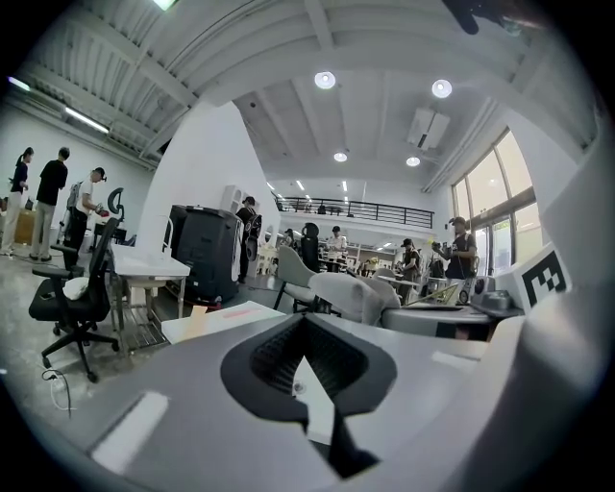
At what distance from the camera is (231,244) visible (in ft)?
5.03

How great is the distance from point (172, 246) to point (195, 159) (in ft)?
4.90

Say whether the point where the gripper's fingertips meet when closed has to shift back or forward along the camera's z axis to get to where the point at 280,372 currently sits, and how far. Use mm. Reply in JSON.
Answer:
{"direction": "back", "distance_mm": 38}

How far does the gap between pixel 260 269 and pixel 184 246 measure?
111.57 inches

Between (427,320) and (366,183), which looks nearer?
(427,320)

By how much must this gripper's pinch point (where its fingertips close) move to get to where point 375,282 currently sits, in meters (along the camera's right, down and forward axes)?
(0.083, -0.004, 0.055)

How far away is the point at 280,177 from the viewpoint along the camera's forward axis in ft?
23.82

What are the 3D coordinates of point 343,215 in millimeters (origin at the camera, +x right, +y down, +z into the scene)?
(1962, -1247, 6605)

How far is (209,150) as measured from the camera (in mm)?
2038

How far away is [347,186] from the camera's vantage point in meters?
6.69

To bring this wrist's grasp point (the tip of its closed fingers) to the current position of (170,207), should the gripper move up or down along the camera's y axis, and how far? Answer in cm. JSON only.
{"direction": "up", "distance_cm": 41.2}

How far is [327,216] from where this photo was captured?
20.714ft

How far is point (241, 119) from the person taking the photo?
8.503 feet

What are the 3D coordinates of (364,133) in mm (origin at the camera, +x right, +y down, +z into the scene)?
(2502, -4345, 4698)

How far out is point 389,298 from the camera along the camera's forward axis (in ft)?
0.47

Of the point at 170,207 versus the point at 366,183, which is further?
the point at 366,183

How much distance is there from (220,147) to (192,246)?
216.0cm

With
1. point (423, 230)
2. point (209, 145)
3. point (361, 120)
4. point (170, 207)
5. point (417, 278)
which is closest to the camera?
point (170, 207)

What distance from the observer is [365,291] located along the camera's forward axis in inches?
6.00

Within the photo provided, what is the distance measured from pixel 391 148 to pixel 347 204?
316.5 centimetres

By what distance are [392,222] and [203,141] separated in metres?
6.64

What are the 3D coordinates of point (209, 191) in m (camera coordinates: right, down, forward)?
(-1.672, -0.923, 2.316)

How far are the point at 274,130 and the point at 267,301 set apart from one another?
22.746 ft

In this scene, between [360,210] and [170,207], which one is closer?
[170,207]

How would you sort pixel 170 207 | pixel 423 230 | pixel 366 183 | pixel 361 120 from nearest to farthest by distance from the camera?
pixel 170 207, pixel 361 120, pixel 423 230, pixel 366 183

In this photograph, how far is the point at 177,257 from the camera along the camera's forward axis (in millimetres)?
1263

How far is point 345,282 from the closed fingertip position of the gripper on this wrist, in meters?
0.09
